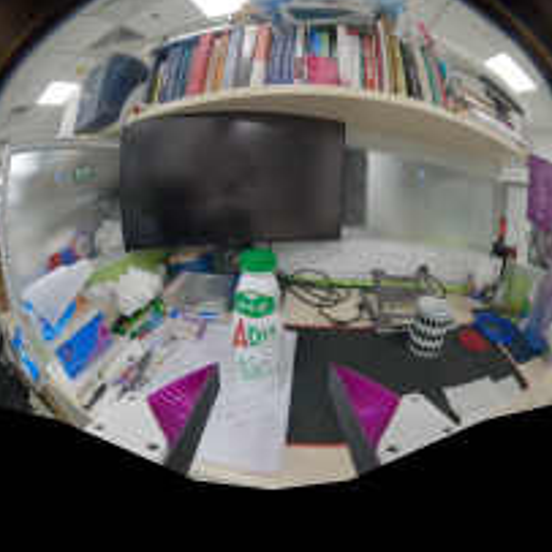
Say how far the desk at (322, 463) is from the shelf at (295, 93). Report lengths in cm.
56.5 cm.
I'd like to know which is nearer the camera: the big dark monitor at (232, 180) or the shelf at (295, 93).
The shelf.
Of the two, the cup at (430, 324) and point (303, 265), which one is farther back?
Point (303, 265).
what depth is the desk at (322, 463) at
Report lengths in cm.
20.3 cm.
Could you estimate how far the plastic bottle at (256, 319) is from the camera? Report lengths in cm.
26.9 cm.
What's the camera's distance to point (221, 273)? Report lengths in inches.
26.2 in.
